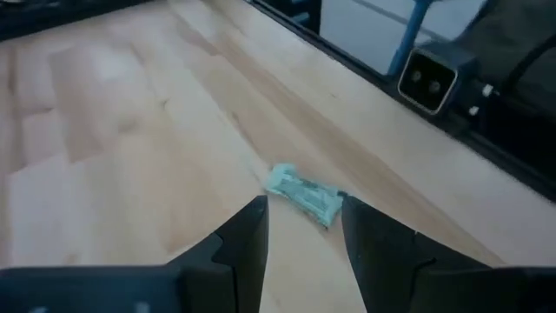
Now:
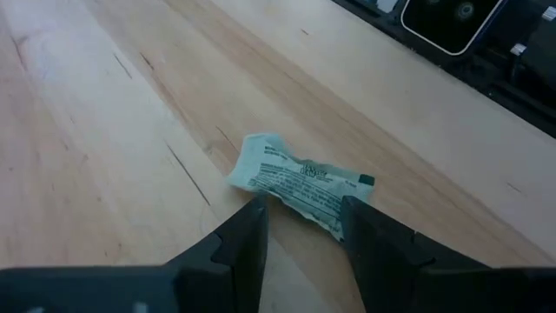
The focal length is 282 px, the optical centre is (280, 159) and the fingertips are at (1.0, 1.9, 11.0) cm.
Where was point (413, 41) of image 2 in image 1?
[407, 102]
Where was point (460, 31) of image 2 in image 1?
[434, 99]
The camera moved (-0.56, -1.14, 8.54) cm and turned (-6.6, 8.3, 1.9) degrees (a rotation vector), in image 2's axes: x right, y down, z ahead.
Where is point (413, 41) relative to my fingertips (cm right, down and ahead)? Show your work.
In image 1: (407, 102)
Lens distortion: small
Without the rotation = (407, 102) rotated by (6.6, -8.3, -1.9) degrees = (361, 68)
Shift in x = 361 - 413 = -52 px
Pixels from centre = 361 - 280 = 81 px
Depth = (focal length × move right - pixels from centre × move ahead) / shift = (282 × (-0.56) - 81 × 8.54) / (-52) = (-157.92 - 691.74) / (-52) = -849.66 / (-52) = 16.3 cm
Right of the camera = (x - centre x) × depth / focal length = (413 - 280) × 16.3 / 282 = 7.7 cm
Down from the camera = (y - centre y) × depth / focal length = (41 - 159) × 16.3 / 282 = -6.8 cm
From the fingertips = (right, down, depth) - fingertips = (7.7, -6.8, 16.3) - (1.0, 1.9, 11.0) = (6.7, -8.7, 5.3) cm
If I closed now, would that point be between the fingertips? no
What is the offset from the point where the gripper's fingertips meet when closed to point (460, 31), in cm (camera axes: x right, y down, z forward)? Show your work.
In image 1: (434, 99)
Lens distortion: small
Without the rotation = (434, 99) rotated by (6.6, -8.3, -1.9) degrees = (386, 65)
Shift in x = 386 - 460 = -74 px
Pixels from centre = 386 - 280 = 106 px
Depth = (focal length × move right - pixels from centre × move ahead) / shift = (282 × (-0.56) - 106 × 8.54) / (-74) = (-157.92 - 905.24) / (-74) = -1063.16 / (-74) = 14.4 cm
Right of the camera ≈ 9.4 cm
Down from the camera ≈ -6.6 cm
From the fingertips = (right, down, depth) - fingertips = (9.4, -6.6, 14.4) - (1.0, 1.9, 11.0) = (8.4, -8.5, 3.4) cm
If I closed now, would that point be between the fingertips? no
